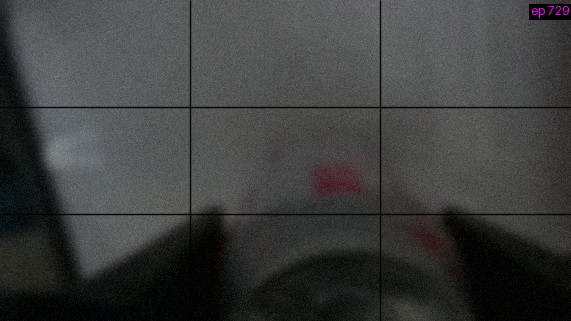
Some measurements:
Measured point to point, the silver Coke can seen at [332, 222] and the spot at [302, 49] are 12.4 cm apart.
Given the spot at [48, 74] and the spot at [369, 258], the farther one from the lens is the spot at [48, 74].
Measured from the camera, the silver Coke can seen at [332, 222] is 7.5 cm away.
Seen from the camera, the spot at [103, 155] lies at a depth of 20.6 cm.
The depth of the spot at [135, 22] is 18.7 cm.
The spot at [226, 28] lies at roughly 18.2 cm from the camera.
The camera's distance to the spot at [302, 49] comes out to 17.9 cm.
